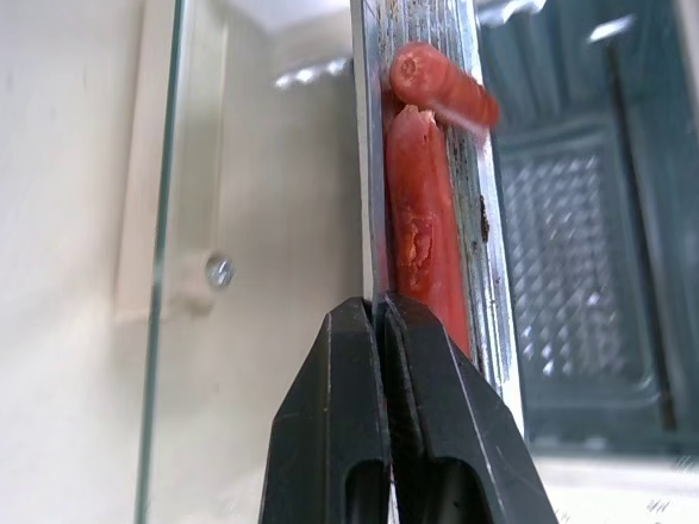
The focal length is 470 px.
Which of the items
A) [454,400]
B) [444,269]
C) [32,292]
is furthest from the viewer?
[32,292]

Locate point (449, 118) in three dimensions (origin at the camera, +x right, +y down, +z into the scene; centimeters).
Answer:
(2.9, -4.2, 13.8)

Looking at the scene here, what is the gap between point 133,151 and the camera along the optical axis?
0.212 meters

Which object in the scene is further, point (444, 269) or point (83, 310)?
point (83, 310)

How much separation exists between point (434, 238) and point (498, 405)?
0.047 meters

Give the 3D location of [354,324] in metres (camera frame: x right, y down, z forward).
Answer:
(0.001, 0.011, 0.080)

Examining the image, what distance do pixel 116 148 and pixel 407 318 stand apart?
7.09 inches

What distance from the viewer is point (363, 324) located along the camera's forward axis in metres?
0.080

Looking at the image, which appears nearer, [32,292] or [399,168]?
[399,168]

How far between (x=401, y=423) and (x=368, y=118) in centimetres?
7.4

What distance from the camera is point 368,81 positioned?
0.386 feet

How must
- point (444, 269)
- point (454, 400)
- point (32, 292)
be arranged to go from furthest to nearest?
point (32, 292), point (444, 269), point (454, 400)

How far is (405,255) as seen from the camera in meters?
0.105

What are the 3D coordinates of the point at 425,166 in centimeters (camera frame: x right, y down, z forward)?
(1.7, -2.2, 10.8)

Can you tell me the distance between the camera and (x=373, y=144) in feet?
0.359

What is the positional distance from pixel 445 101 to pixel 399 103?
0.016 metres

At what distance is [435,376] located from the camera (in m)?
0.067

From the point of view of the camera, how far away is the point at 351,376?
67 millimetres

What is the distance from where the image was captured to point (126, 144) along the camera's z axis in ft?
0.688

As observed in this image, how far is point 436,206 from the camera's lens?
4.19 inches

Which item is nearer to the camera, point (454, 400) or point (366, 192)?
point (454, 400)

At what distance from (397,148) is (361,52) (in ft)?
0.100

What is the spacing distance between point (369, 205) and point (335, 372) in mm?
47
